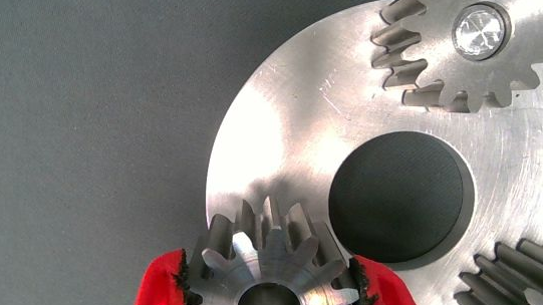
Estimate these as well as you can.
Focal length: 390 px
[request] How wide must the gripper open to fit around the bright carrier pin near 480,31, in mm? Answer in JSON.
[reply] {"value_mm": 15}
